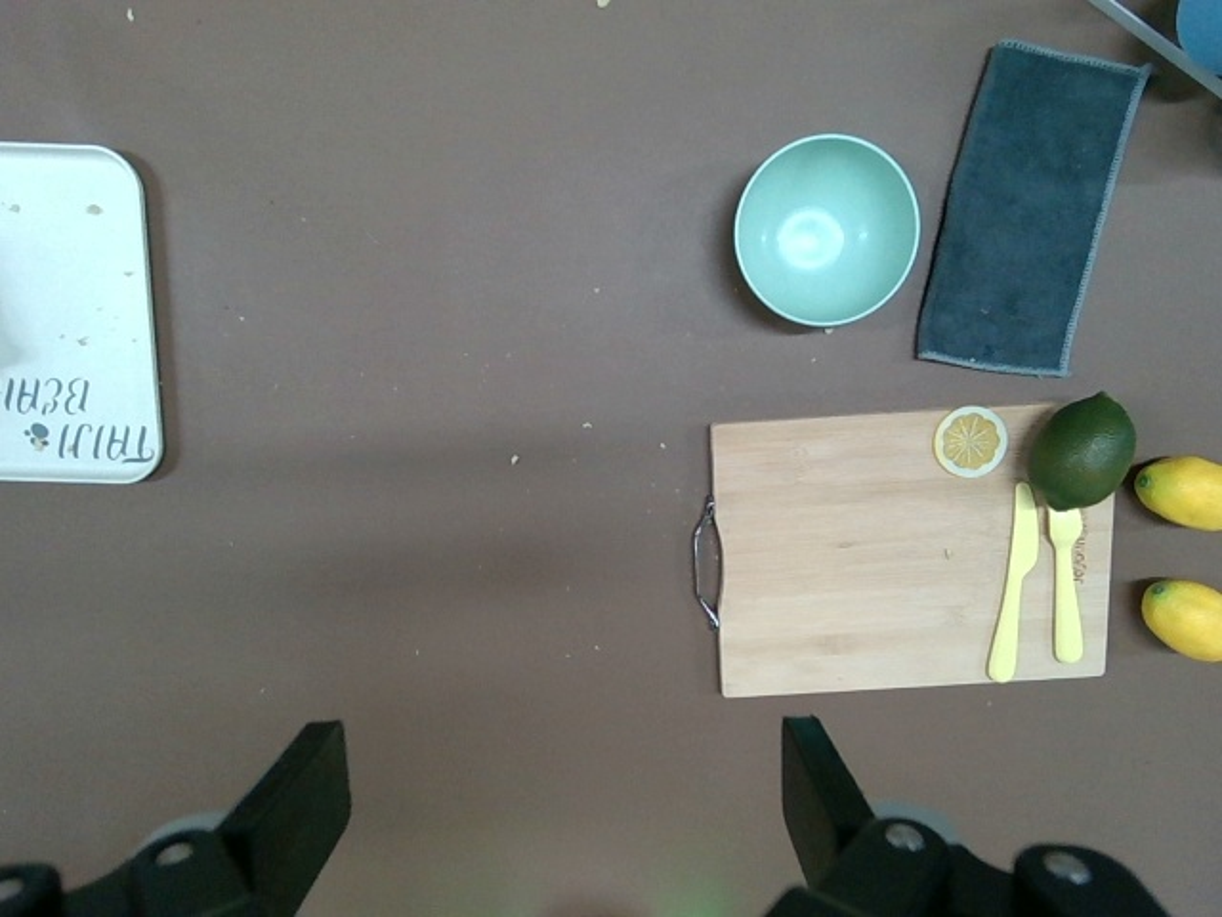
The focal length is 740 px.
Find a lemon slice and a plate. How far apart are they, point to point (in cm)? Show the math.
Lemon slice: at (969, 440), depth ≈ 58.9 cm
Plate: at (79, 344), depth ≈ 59.6 cm
Gap in the image plane ≈ 72.4 cm
Depth gap = 59.6 − 58.9 = 0.7 cm
Total distance = √(gap in the image plane² + depth gap²) = √(72.4² + 0.7²) = 72.4 cm
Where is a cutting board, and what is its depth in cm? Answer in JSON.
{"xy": [863, 554], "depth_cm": 60.8}
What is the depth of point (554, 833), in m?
0.671
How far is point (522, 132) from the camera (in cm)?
56.8
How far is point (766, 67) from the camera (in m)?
0.558
